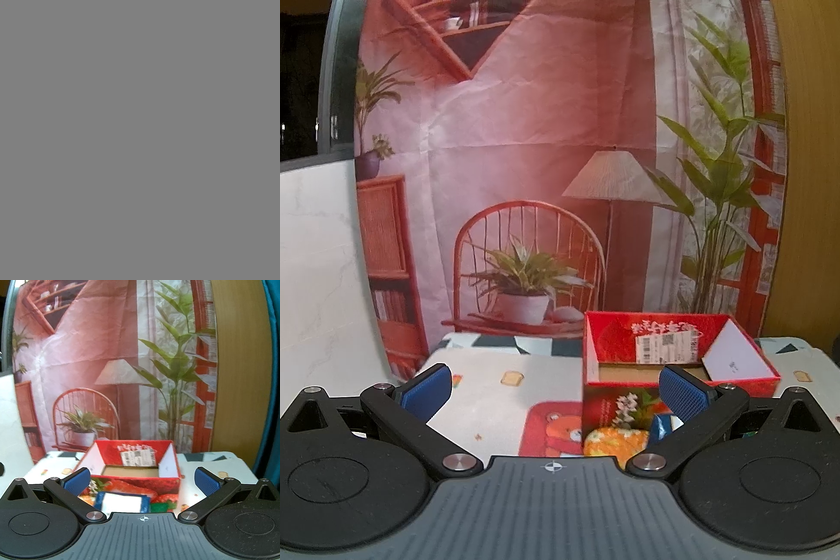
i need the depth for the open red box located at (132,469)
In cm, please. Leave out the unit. 64.1
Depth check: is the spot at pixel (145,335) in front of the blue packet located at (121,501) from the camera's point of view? Nope
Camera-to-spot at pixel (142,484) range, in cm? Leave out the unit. 38.5
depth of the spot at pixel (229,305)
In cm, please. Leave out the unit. 55.8
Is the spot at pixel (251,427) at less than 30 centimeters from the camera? Nope
